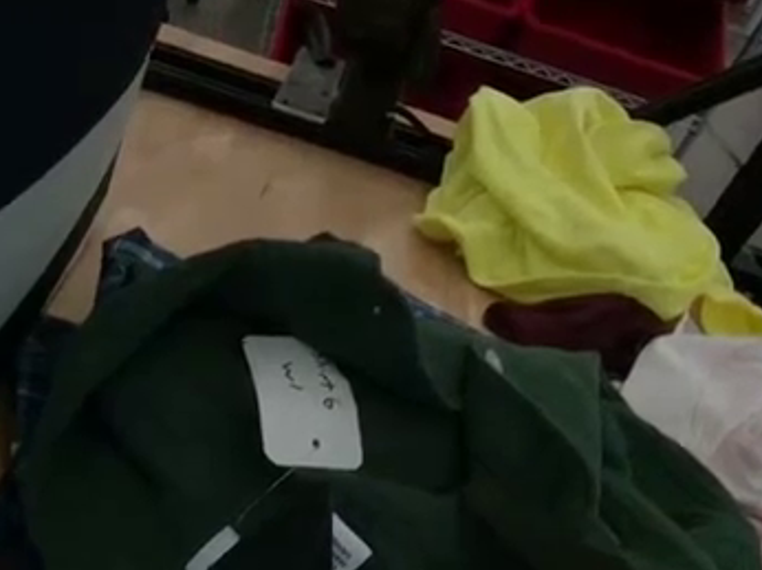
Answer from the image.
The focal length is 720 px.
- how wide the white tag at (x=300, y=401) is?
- 3.0 cm
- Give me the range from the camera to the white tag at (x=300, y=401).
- 21.6 cm
